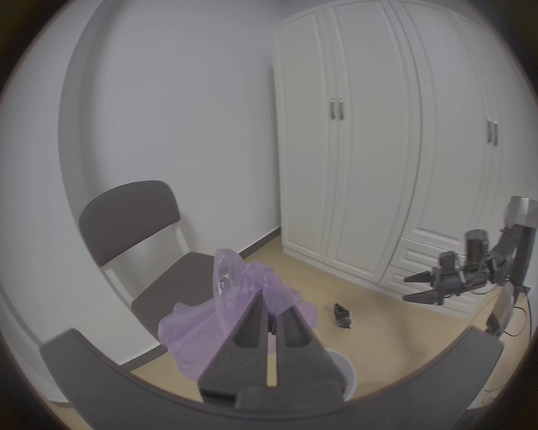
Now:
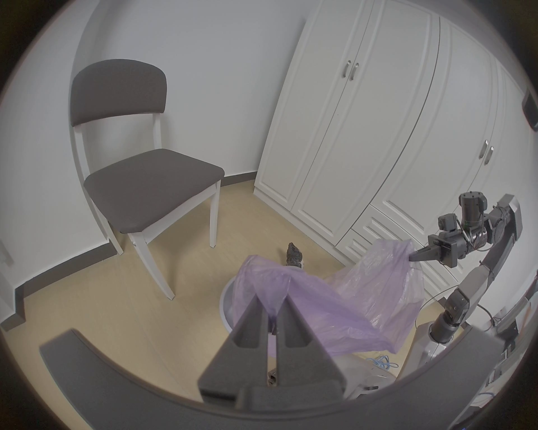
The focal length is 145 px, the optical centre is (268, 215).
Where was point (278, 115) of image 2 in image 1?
[284, 176]
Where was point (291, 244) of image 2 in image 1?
[336, 305]
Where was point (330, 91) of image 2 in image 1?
[325, 139]
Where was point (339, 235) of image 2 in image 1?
[380, 273]
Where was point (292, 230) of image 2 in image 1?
[332, 279]
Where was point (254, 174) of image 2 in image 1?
[278, 231]
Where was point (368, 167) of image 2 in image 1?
[388, 203]
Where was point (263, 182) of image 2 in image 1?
[290, 241]
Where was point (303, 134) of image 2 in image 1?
[314, 189]
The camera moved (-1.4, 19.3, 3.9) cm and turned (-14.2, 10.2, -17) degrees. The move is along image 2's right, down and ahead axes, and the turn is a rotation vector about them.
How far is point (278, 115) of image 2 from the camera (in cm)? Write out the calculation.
Match in image 1: (284, 176)
Lens distortion: too large to triangulate
Depth by eye ≈ 85.2 cm
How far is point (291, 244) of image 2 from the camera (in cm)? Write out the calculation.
Match in image 1: (336, 305)
Lens distortion: too large to triangulate
Depth by eye ≈ 69.0 cm
